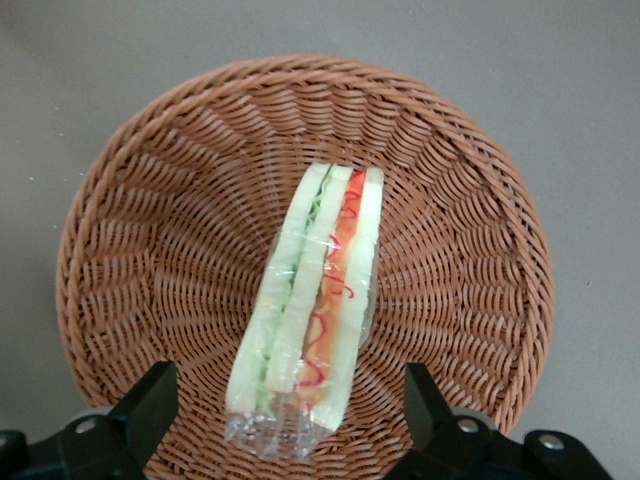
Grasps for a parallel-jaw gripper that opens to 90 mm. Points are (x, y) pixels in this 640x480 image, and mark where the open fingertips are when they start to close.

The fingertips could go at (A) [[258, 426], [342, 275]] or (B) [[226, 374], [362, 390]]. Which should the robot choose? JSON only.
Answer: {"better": "B", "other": "slips"}

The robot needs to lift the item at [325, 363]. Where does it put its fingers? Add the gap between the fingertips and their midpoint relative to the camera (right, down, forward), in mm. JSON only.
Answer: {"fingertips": [[211, 328], [388, 366]], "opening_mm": 84, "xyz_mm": [-10, 47, 180]}

